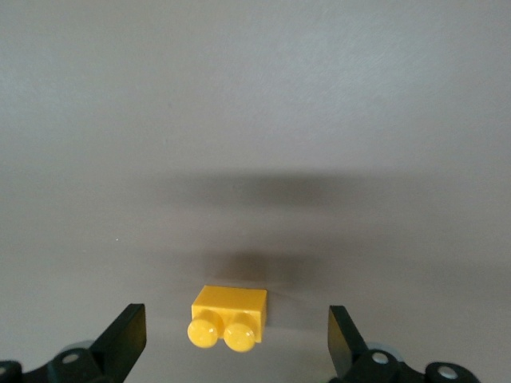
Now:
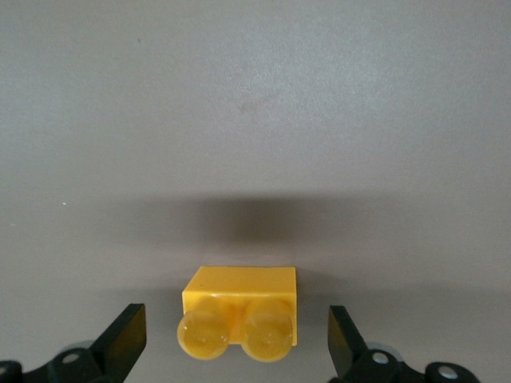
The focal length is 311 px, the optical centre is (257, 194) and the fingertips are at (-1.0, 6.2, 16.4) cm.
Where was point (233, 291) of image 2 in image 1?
[223, 306]
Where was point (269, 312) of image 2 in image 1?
[243, 322]
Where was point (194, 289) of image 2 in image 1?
[199, 303]
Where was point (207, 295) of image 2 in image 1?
[207, 308]
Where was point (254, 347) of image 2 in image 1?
[232, 342]
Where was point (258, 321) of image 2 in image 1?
[236, 327]
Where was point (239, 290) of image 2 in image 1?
[227, 306]
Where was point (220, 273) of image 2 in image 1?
[217, 292]
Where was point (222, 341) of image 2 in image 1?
[214, 338]
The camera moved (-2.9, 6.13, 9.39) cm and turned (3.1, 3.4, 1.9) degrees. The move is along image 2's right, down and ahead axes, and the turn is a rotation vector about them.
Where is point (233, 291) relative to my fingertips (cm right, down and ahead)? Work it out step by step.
Same point in image 1: (223, 306)
Lens distortion: small
Corrected for the turn = (223, 306) rotated by (-3.1, -3.4, -1.9) degrees = (207, 328)
Parallax in y = 328 - 291 = 37 px
Pixels from centre = 328 - 194 = 134 px
Depth = (focal length * move down - pixels from centre * move ahead) / parallax = (311 * 6.13 - 134 * 9.39) / 37 = (1906.43 - 1258.26) / 37 = 648.17 / 37 = 17.5 cm
Right of the camera = (x - centre x) * depth / focal length = (233 - 257) * 17.5 / 311 = -1.4 cm
Down from the camera = (y - centre y) * depth / focal length = (291 - 194) * 17.5 / 311 = 5.5 cm
From the fingertips = (right, down, depth) - fingertips = (-1.4, 5.5, 17.5) - (-1.0, 6.2, 16.4) = (-0.4, -0.7, 1.1) cm
Between the fingers? maybe
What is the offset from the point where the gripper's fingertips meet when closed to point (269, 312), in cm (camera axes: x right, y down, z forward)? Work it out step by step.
Same point in image 1: (243, 322)
Lens distortion: small
Corrected for the turn = (243, 322) rotated by (-3.1, -3.4, -1.9) degrees = (229, 343)
Parallax in x = 229 - 269 = -40 px
Pixels from centre = 229 - 257 = -28 px
Depth = (focal length * move right - pixels from centre * move ahead) / parallax = (311 * (-2.9) - (-28) * 9.39) / (-40) = (-901.9 - (-262.92)) / (-40) = -638.98 / (-40) = 16.0 cm
Right of the camera = (x - centre x) * depth / focal length = (269 - 257) * 16.0 / 311 = 0.6 cm
Down from the camera = (y - centre y) * depth / focal length = (312 - 194) * 16.0 / 311 = 6.1 cm
From the fingertips = (right, down, depth) - fingertips = (0.6, 6.1, 16.0) - (-1.0, 6.2, 16.4) = (1.6, -0.1, -0.4) cm
Between the fingers? yes
